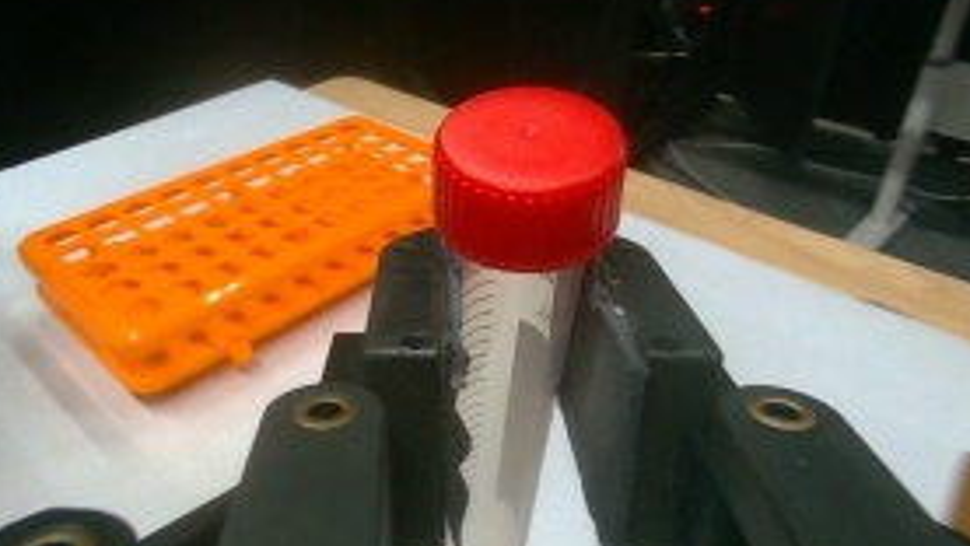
<question>Give the 3D distance separating the red cap near (530,141) and the orange rack near (201,264).</question>
<answer>roughly 32.8 cm</answer>
<question>For a two-finger grasp, how wide is the red cap?</question>
<answer>roughly 1.9 cm</answer>
<question>How much distance separates the camera from the red cap?</question>
<answer>roughly 8.1 cm</answer>
<question>What is the depth value of the orange rack?</question>
<answer>roughly 38.3 cm</answer>
